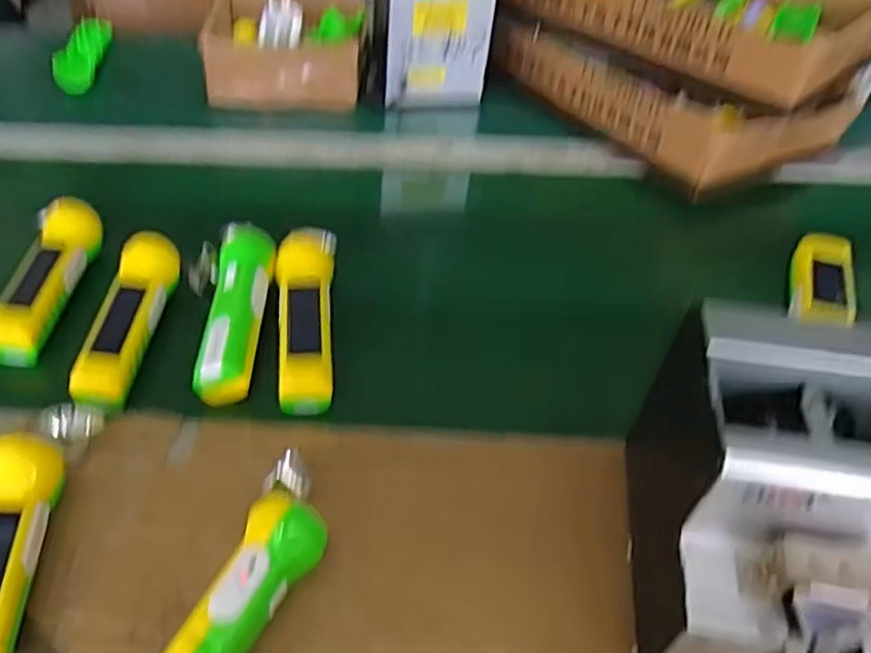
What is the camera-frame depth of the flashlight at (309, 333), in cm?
60.4
